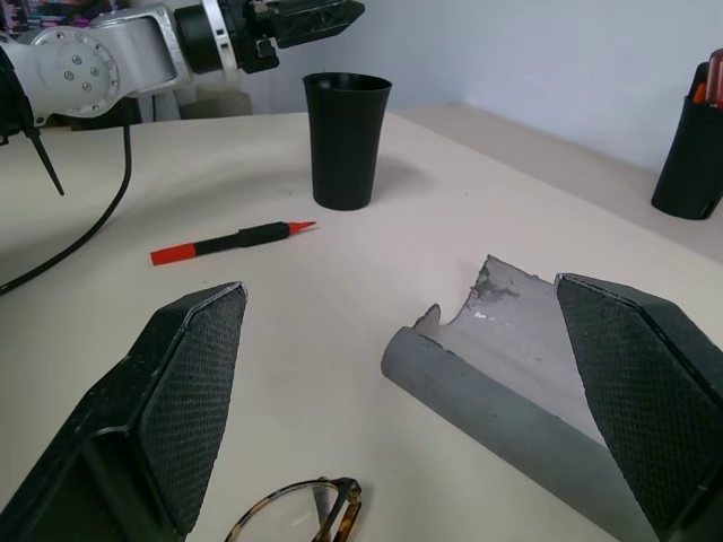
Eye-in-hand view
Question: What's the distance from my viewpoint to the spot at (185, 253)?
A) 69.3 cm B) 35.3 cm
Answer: B) 35.3 cm

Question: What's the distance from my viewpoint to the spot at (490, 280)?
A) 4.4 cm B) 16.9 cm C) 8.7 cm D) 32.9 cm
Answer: D) 32.9 cm

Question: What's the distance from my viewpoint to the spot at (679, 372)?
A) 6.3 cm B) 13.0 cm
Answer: A) 6.3 cm

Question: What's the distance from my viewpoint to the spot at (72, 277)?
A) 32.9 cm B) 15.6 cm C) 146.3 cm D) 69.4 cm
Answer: A) 32.9 cm

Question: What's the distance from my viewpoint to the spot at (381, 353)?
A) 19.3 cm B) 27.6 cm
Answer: B) 27.6 cm

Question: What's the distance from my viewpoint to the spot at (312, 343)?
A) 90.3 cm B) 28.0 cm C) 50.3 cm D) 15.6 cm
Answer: B) 28.0 cm

